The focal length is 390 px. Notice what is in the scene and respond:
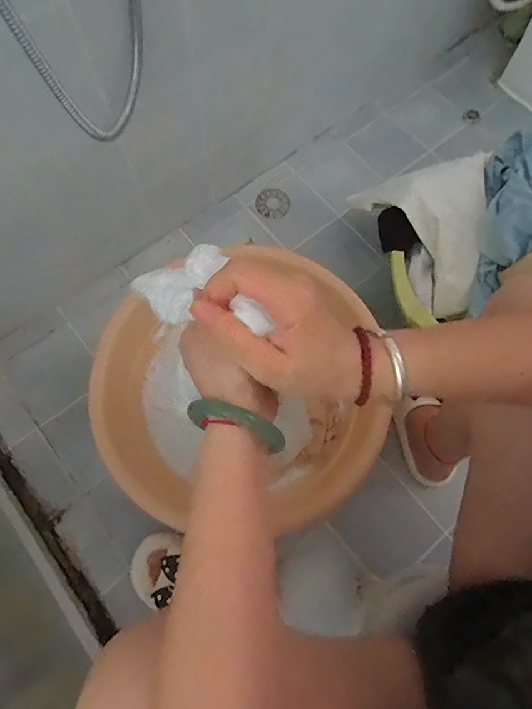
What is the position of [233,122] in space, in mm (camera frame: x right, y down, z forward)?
(-74, -530, 903)

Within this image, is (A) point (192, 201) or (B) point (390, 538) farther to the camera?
(A) point (192, 201)

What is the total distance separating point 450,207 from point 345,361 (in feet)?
1.79

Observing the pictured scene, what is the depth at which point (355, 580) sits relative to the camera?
2.146 feet

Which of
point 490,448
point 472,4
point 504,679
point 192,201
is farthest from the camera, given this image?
point 472,4

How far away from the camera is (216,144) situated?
0.89m

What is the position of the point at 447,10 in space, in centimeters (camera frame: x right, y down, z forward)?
(44.4, -84.0, 96.5)

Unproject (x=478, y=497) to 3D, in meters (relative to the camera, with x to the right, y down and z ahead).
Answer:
(0.253, 0.171, 0.471)

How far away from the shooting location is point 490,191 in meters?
0.68

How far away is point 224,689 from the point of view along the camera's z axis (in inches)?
7.88

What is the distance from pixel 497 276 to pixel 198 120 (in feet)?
2.23

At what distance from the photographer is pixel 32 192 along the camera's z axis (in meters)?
0.72

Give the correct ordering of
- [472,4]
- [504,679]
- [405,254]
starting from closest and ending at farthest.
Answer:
1. [504,679]
2. [405,254]
3. [472,4]

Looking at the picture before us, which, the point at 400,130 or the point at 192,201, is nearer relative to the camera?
the point at 192,201

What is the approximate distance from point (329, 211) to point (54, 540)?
2.825ft

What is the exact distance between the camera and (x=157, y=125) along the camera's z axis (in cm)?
79.8

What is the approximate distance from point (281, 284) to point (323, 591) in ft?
1.93

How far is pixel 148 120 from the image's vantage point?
772mm

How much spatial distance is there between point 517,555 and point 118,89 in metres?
0.75

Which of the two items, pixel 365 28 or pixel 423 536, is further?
pixel 365 28

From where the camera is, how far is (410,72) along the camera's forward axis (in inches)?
41.02

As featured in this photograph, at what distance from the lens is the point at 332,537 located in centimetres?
68.1

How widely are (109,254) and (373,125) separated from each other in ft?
2.50
